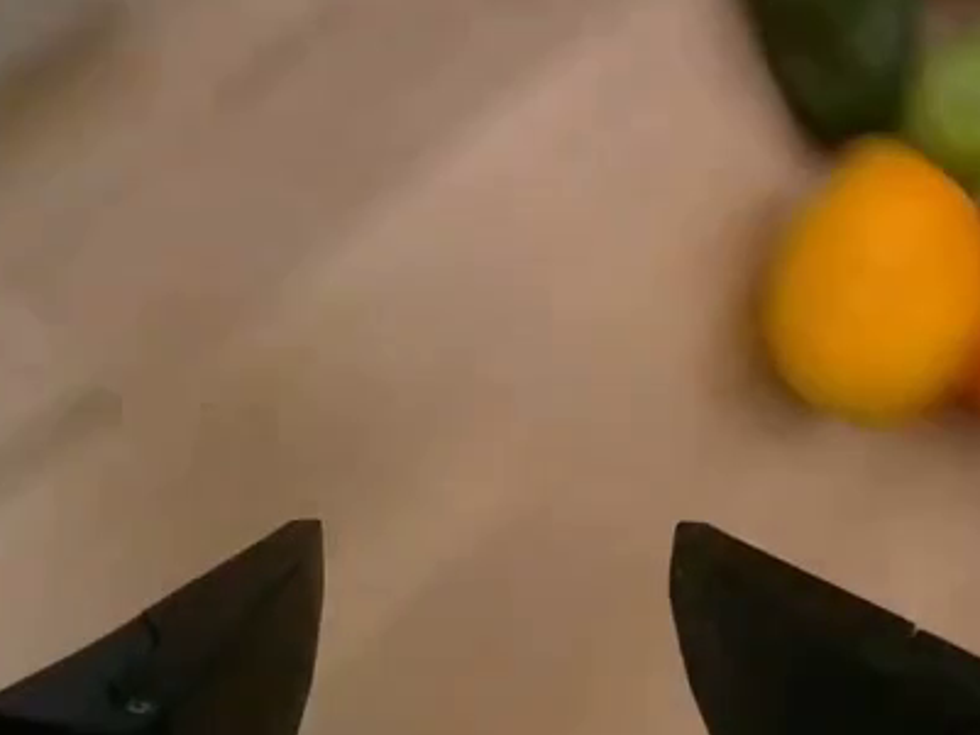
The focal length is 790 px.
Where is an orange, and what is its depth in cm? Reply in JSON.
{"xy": [876, 282], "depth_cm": 23.4}
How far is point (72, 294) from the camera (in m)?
0.208
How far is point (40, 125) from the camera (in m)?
0.203
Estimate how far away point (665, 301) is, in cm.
25.4
